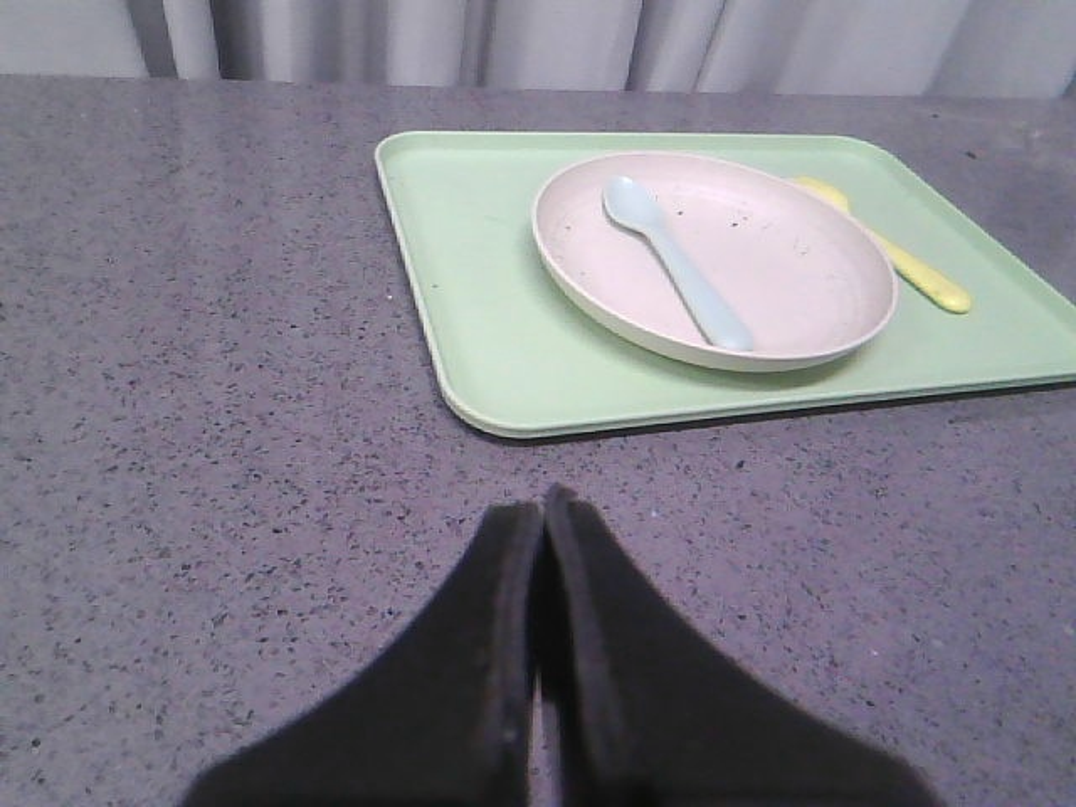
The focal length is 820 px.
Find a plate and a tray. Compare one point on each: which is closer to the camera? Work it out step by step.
Plate: at (797, 268), depth ≈ 48.5 cm
Tray: at (525, 365), depth ≈ 39.0 cm
Compare the depths: 39.0 < 48.5
Answer: tray
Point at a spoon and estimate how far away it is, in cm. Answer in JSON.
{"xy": [632, 209], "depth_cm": 49.4}
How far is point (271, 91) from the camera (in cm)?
57.2
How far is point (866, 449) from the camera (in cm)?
38.3
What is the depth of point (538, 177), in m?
0.53
